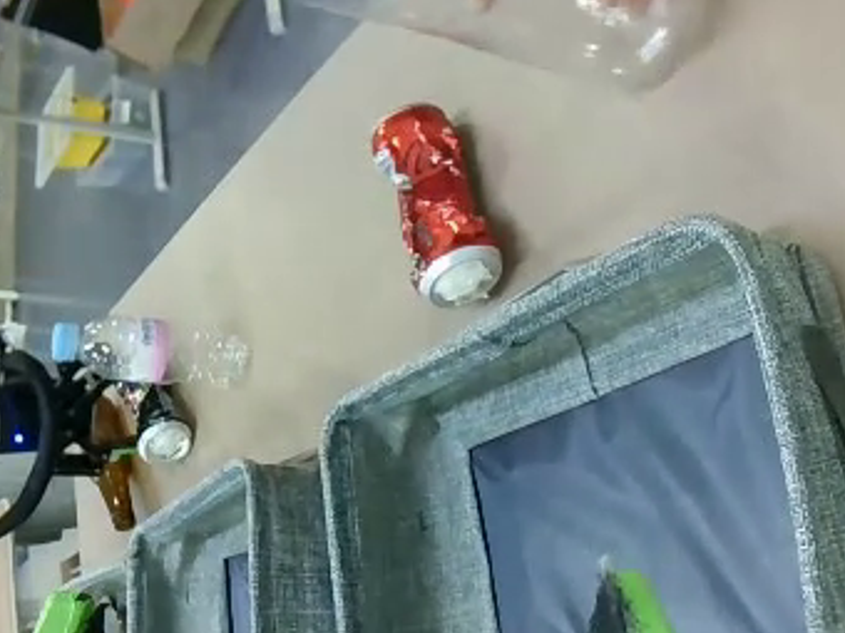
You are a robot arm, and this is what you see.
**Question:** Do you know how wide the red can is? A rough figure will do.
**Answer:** Around 5 cm

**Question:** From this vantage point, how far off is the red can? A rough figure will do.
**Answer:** Around 52 cm

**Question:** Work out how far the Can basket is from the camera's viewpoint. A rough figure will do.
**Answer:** Around 39 cm

